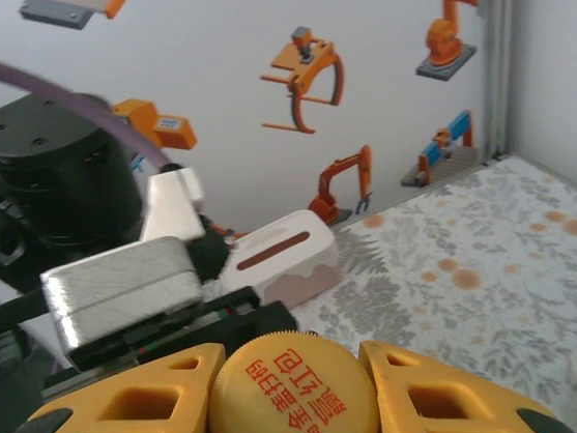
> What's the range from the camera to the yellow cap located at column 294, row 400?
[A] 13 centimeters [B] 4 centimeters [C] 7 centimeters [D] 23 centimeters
C
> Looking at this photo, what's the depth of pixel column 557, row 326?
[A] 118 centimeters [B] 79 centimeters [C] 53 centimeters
C
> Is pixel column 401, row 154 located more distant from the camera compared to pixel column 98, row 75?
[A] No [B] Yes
B
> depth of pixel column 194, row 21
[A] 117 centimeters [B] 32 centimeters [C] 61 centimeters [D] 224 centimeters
C
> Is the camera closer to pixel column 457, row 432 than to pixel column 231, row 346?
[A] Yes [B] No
A
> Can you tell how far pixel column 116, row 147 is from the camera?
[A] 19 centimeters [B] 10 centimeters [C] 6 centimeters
A
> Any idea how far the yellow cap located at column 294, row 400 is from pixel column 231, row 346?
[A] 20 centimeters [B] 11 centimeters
B
